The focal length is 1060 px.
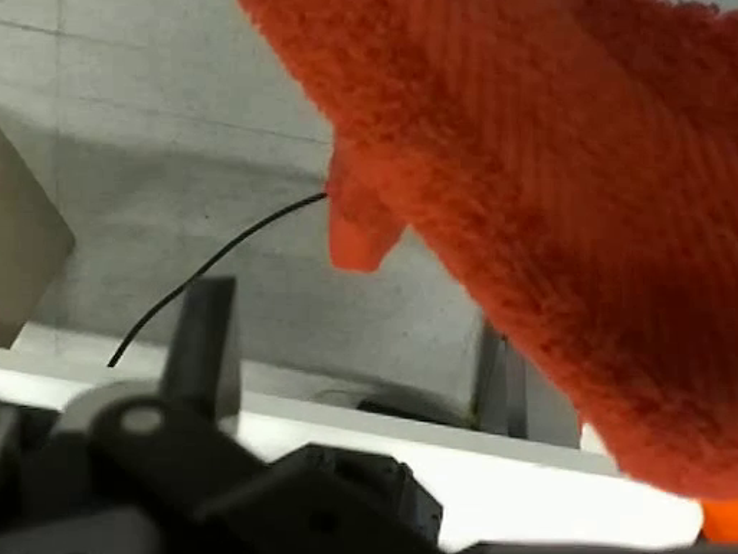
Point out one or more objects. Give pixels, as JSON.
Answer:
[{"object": "towel", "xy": [617, 161]}]

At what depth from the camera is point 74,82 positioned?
53.11 inches

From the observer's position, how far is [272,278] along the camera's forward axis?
148.6 centimetres

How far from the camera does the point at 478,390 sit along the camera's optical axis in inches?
57.23

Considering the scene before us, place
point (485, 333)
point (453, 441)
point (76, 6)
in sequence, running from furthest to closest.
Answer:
point (485, 333)
point (76, 6)
point (453, 441)

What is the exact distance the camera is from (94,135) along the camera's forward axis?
139.2 cm

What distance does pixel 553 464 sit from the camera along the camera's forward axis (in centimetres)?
78.1

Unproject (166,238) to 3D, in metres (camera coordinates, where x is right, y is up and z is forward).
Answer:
(-0.286, 0.055, 1.475)

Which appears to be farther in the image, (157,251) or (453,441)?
(157,251)

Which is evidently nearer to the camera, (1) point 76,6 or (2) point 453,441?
(2) point 453,441

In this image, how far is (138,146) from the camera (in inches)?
54.85

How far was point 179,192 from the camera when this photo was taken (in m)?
1.429

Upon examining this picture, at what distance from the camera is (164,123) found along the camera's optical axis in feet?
4.490

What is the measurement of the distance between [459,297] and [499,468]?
69.3cm

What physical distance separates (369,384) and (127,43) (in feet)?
1.986

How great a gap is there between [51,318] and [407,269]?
55.1cm

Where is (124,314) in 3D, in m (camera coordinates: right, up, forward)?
(-0.363, -0.054, 1.561)

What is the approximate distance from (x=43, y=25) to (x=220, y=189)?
12.23 inches
